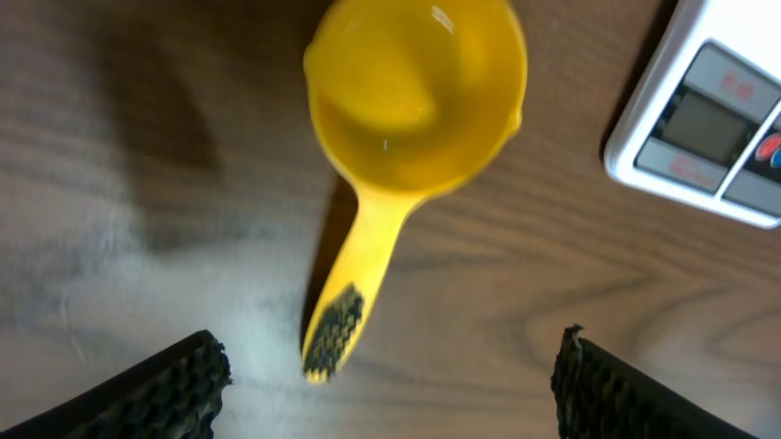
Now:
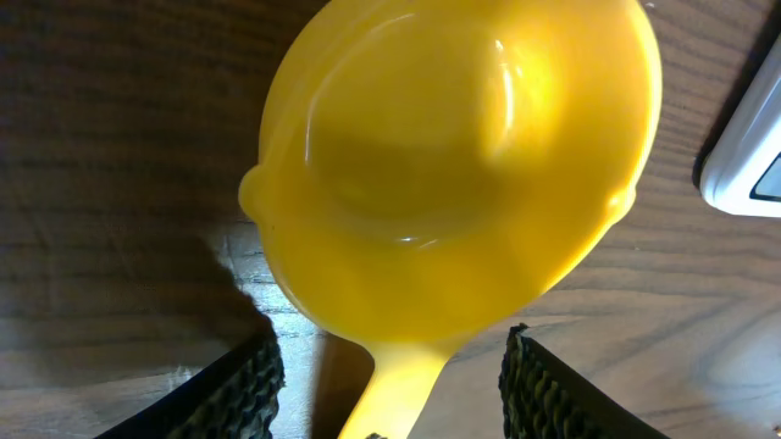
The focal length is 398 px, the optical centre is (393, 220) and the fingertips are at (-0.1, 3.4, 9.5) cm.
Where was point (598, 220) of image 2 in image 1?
[505, 126]
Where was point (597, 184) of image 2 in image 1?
[504, 105]
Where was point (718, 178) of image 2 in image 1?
[613, 153]
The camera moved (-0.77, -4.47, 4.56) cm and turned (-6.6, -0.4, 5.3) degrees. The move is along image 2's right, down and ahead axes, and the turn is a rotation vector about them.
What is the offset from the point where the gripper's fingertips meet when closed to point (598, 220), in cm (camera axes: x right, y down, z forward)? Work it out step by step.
Match in image 1: (505, 126)
Lens distortion: small
Without the rotation = (505, 126) rotated by (6.6, 0.4, -5.3) degrees = (500, 65)
Shift in y = 65 - 220 = -155 px
Pixels from centre = 65 - 220 = -155 px
Depth = (focal length · move down - pixels from centre · move ahead) / shift = (398 · (-4.47) - (-155) · 4.56) / (-155) = (-1779.06 - (-706.8)) / (-155) = -1072.26 / (-155) = 6.9 cm
Right of the camera = (x - centre x) · depth / focal length = (598 - 393) · 6.9 / 398 = 3.6 cm
Down from the camera = (y - centre y) · depth / focal length = (220 - 220) · 6.9 / 398 = 0.0 cm
From the fingertips = (right, down, depth) - fingertips = (3.6, 0.0, 6.9) - (-0.1, 3.4, 9.5) = (3.7, -3.4, -2.6) cm
Is that point where the fingertips would close? no
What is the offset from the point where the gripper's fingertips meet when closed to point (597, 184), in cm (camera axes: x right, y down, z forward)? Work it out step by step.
Match in image 1: (504, 105)
Lens distortion: small
Without the rotation = (504, 105) rotated by (6.6, 0.4, -5.3) degrees = (498, 43)
Shift in y = 43 - 184 = -141 px
Pixels from centre = 43 - 220 = -177 px
Depth = (focal length · move down - pixels from centre · move ahead) / shift = (398 · (-4.47) - (-177) · 4.56) / (-141) = (-1779.06 - (-807.12)) / (-141) = -971.94 / (-141) = 6.9 cm
Right of the camera = (x - centre x) · depth / focal length = (597 - 393) · 6.9 / 398 = 3.5 cm
Down from the camera = (y - centre y) · depth / focal length = (184 - 220) · 6.9 / 398 = -0.6 cm
From the fingertips = (right, down, depth) - fingertips = (3.5, -0.6, 6.9) - (-0.1, 3.4, 9.5) = (3.6, -4.0, -2.6) cm
Is that point where the fingertips would close? no
